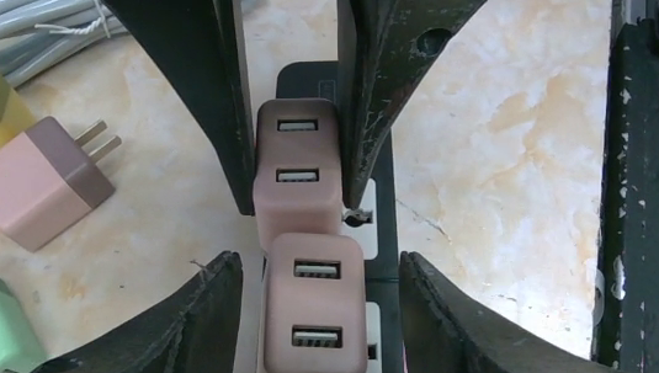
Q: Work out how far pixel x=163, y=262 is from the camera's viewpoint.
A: 22.5cm.
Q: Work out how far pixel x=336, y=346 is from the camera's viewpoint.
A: 12.9cm.
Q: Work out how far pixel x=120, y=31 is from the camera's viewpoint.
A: 28.7cm.
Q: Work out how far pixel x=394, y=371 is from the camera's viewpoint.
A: 17.0cm.
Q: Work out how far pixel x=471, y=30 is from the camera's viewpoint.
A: 28.4cm.
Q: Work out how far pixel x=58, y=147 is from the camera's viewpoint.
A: 22.4cm.
